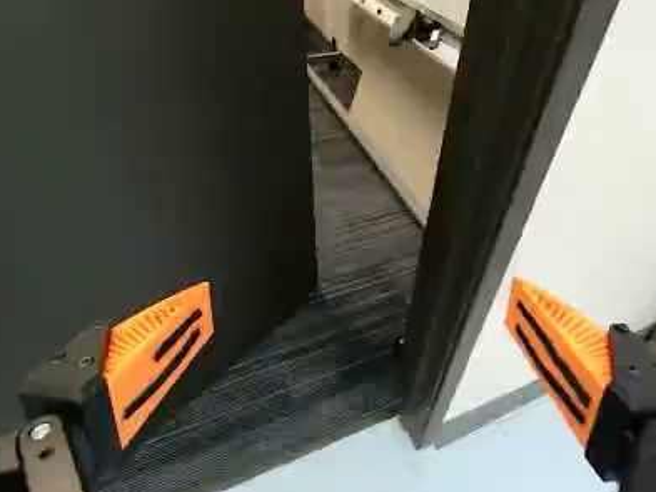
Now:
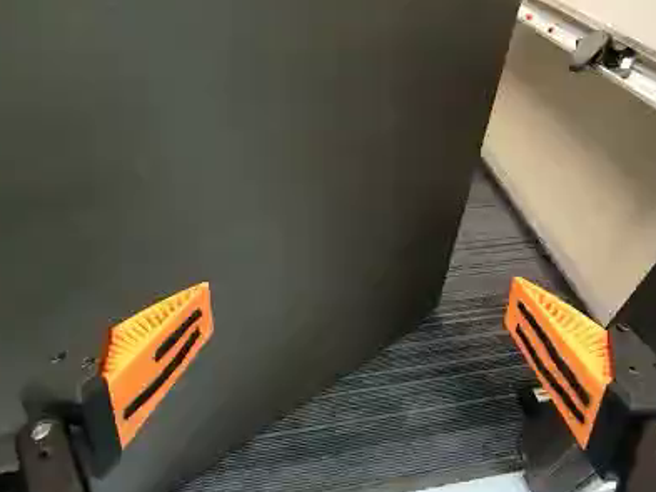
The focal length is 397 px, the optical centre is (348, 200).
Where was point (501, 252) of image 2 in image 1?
[377, 224]
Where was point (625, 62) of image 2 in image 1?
[434, 34]
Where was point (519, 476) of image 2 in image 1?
[396, 419]
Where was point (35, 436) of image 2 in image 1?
on the gripper
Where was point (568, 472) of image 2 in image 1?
[423, 404]
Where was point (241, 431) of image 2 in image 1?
hidden
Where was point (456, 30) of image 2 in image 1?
[237, 14]
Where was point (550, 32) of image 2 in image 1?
[377, 12]
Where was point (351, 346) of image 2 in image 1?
[226, 336]
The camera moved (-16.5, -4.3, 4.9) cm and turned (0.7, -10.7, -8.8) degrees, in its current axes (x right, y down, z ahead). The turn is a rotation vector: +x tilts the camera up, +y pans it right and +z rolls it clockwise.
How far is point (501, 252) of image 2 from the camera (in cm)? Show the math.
In image 1: (377, 224)
Lens distortion: small
Without the rotation = (377, 224) rotated by (-0.7, 10.7, 8.8) degrees = (449, 240)
Parallax in x = 449 - 501 = -52 px
Pixels from centre = 449 - 348 = 101 px
Depth = (focal length × move right - pixels from centre × move ahead) / parallax = (397 × (-16.5) - 101 × 4.9) / (-52) = (-6550.5 - 494.9) / (-52) = -7045.4 / (-52) = 135.5 cm
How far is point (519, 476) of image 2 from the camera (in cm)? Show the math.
In image 1: (396, 419)
Lens distortion: small
Without the rotation = (396, 419) rotated by (-0.7, 10.7, 8.8) degrees = (438, 444)
Parallax in x = 438 - 519 = -81 px
Pixels from centre = 438 - 348 = 90 px
Depth = (focal length × move right - pixels from centre × move ahead) / parallax = (397 × (-16.5) - 90 × 4.9) / (-81) = (-6550.5 - 441) / (-81) = -6991.5 / (-81) = 86.3 cm
